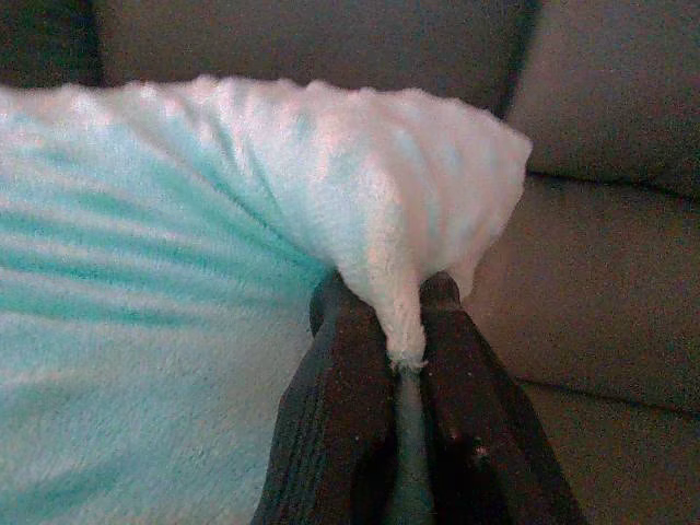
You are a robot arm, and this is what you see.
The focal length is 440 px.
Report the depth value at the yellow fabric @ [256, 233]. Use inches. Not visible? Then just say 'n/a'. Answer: n/a
Locate any fabric with one point. Not visible? Then just say 'n/a'. Answer: [163, 273]
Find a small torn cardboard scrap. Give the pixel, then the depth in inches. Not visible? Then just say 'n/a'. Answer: n/a
does the point at [46, 348] exceed 2in in distance from the camera
(yes/no) Answer: Yes
